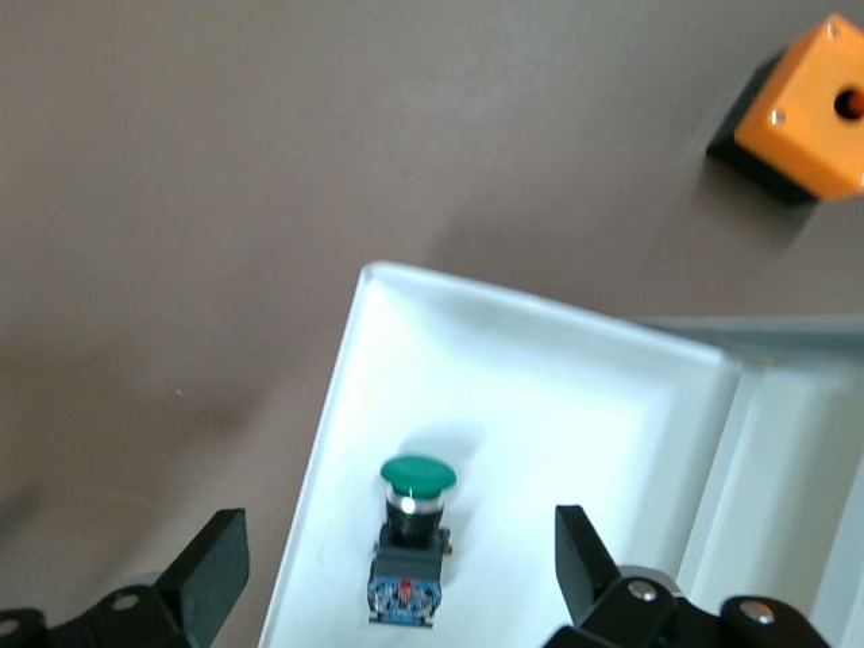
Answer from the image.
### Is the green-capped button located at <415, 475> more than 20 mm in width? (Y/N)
Y

